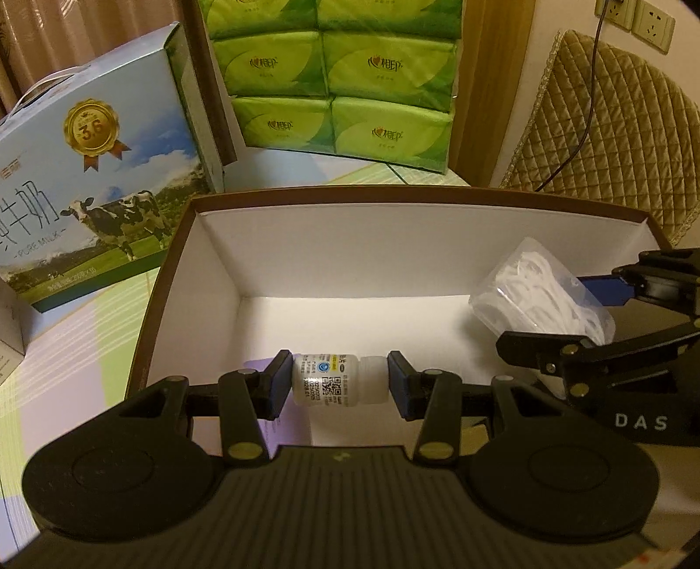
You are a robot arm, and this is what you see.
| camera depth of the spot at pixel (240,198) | 18.4 cm. |
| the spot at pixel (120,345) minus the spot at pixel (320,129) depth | -10.0 cm. |
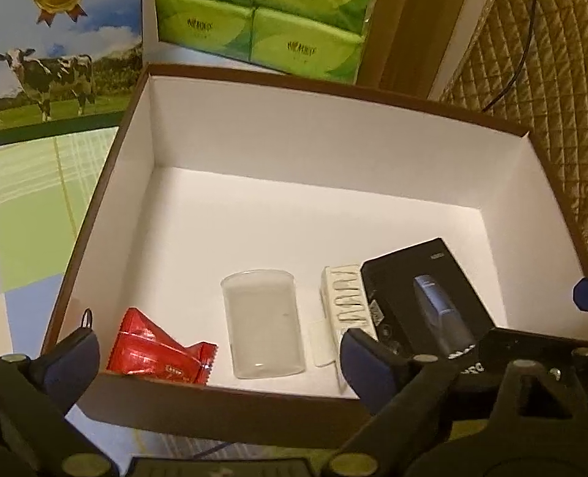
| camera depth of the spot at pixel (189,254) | 36.6 cm. |
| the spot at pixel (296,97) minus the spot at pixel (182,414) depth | 12.6 cm. |
